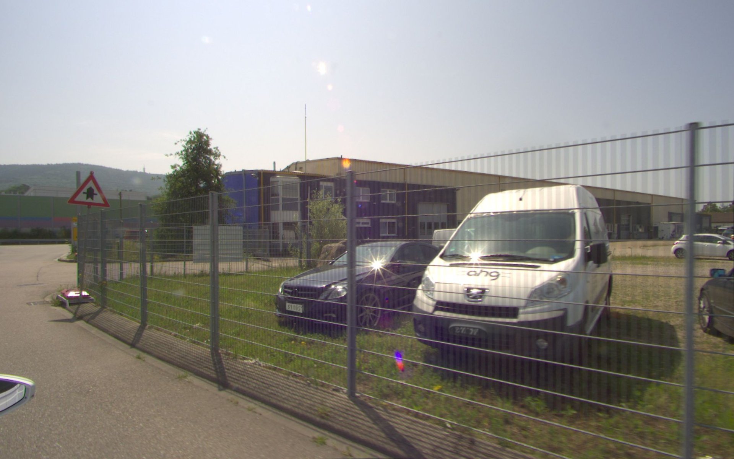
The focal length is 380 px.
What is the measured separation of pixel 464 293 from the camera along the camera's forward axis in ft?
13.1

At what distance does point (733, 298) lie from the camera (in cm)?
197

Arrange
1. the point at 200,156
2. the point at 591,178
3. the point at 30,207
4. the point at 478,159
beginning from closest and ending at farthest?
1. the point at 591,178
2. the point at 478,159
3. the point at 200,156
4. the point at 30,207

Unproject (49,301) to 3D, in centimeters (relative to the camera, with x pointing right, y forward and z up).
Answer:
(-774, 912, -152)

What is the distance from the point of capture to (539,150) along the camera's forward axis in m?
2.56

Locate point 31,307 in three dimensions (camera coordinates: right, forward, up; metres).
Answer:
(-7.46, 8.34, -1.51)

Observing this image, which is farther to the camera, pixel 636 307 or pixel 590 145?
pixel 636 307

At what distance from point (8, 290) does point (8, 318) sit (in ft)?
16.1

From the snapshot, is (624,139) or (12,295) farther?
(12,295)

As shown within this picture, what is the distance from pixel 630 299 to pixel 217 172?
2965cm

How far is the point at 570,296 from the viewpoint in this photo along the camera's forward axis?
362 cm

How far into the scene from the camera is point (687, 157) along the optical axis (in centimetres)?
203

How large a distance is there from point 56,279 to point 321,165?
85.3ft

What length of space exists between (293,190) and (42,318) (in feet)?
80.2

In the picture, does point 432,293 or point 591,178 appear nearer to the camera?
point 591,178

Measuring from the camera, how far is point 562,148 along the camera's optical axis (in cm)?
251

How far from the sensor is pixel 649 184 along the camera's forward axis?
2.20m

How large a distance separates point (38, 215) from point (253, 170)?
47439mm

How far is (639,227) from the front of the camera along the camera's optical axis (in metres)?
68.7

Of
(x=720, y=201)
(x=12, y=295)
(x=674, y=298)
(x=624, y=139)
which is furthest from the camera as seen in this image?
(x=12, y=295)

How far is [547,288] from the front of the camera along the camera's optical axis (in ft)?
12.5

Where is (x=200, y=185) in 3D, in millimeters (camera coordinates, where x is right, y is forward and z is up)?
(-13011, 29316, 3826)

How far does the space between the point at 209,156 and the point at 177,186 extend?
3956 millimetres
